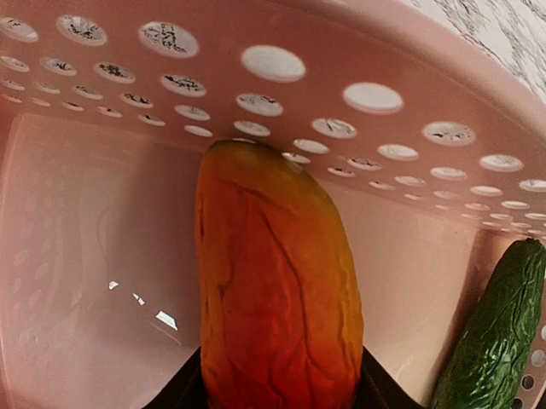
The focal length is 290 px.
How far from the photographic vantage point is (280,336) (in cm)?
6.2

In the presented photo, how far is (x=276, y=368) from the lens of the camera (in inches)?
2.39

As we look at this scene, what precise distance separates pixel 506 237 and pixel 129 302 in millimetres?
183

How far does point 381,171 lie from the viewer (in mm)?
74

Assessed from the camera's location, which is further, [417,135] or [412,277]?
[412,277]

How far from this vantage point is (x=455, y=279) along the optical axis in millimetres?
119

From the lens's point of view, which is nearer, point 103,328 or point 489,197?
point 489,197

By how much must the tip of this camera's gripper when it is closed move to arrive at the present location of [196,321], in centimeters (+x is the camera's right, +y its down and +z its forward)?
(-3.2, -1.1, 0.8)

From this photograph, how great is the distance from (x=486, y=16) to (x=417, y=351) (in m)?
0.209

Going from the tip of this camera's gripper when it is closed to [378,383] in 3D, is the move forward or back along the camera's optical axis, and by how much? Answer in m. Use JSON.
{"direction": "back", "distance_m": 0.028}

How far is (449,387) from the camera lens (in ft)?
0.349

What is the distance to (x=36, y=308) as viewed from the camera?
0.089 metres

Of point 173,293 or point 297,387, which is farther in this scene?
point 173,293

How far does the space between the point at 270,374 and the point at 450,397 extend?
110 millimetres

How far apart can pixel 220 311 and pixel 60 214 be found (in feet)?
0.259

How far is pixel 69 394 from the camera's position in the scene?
0.092 meters

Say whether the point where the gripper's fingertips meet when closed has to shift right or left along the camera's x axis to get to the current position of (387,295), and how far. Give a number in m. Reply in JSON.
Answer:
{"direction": "right", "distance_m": 0.045}

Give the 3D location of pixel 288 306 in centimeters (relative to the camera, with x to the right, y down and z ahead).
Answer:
(0.2, 2.2, 6.3)

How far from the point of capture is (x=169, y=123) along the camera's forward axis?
0.241 feet

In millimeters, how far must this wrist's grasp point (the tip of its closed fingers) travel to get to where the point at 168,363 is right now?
47

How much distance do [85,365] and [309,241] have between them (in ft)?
0.371

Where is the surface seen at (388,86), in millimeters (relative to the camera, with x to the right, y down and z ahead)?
(15, -17, 34)

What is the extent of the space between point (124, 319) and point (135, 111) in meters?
0.079

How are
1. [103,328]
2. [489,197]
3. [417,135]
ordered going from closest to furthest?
[417,135], [489,197], [103,328]

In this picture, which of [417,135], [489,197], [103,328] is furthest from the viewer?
[103,328]

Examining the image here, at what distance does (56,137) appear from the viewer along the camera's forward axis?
89mm

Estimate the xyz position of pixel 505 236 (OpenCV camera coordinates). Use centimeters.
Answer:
(12.0, 1.4, 11.9)
